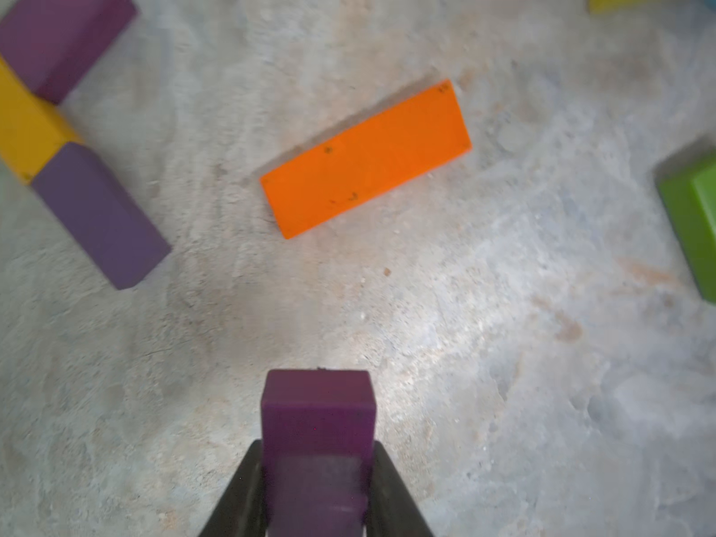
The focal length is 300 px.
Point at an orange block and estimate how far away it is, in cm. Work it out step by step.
Location: (411, 138)
Edge pixels: (272, 208), (461, 114)
Span in pixels = √((461 - 272)² + (208 - 114)²) = 211 px
True span ≈ 8.6 cm
Depth = focal length · true span / span in pixels = 300 · 8.6 / 211 = 12.2 cm
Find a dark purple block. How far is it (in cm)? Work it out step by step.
Location: (318, 407)
Edge pixels: (263, 453), (372, 453)
Span in pixels = 372 - 263 = 109 px
True span ≈ 2.9 cm
Depth = focal length · true span / span in pixels = 300 · 2.9 / 109 = 8.0 cm
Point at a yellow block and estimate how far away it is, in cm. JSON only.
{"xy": [20, 124], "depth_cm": 13.2}
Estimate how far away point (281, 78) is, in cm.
13.6
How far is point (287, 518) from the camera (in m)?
0.084
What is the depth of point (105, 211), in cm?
13.4
